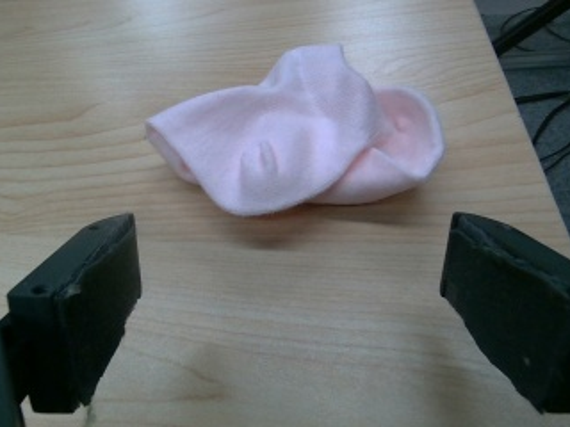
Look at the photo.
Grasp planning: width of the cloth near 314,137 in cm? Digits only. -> 8.7
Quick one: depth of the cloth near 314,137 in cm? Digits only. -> 13.8
